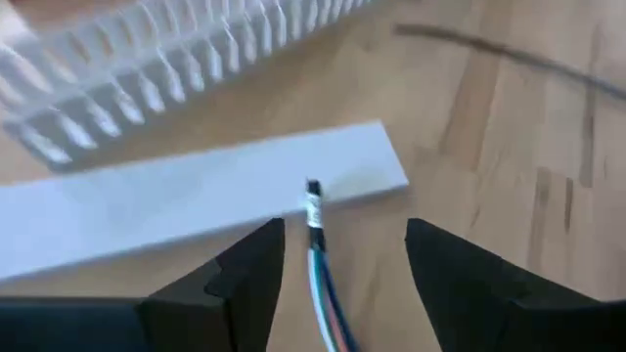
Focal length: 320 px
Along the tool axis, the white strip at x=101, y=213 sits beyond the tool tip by 6 cm.
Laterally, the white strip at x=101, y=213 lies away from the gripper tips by 13 cm to the left.
